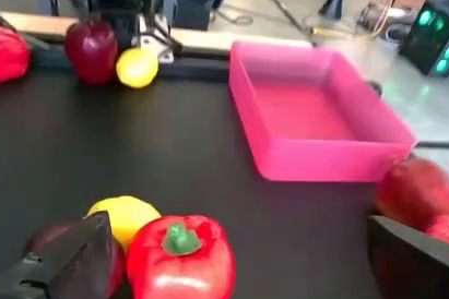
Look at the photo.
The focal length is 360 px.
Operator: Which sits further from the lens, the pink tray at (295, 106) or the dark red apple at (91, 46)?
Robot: The pink tray, by depth.
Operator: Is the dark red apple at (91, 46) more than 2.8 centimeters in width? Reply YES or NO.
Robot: YES
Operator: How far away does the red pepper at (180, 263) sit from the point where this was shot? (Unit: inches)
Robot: Estimated at 9.3 inches.
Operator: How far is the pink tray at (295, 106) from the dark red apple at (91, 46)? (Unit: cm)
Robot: Best guess: 30.9 centimeters.
